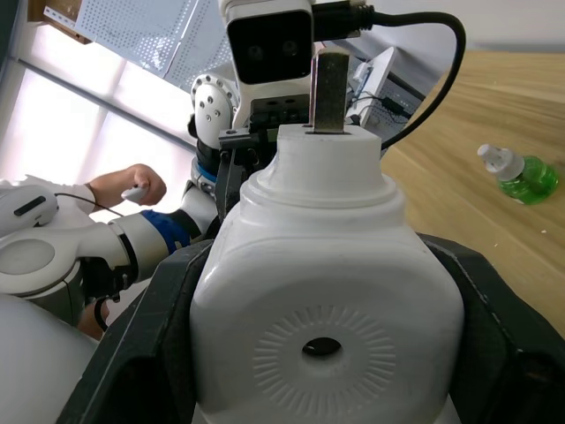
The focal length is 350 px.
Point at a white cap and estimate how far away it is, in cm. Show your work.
Pixel: (503, 162)
Opposite edges: (479, 150), (519, 173)
Apparent size = sqrt((519 - 479)**2 + (173 - 150)**2) = 46 px
Real size ~ 4.4 cm
Depth = focal length * real size / apparent size = 350 * 4.4 / 46 = 33.5 cm
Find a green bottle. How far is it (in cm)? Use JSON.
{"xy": [526, 180], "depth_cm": 34.6}
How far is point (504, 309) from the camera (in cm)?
6.1
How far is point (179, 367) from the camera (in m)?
0.064
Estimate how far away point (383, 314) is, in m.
0.067
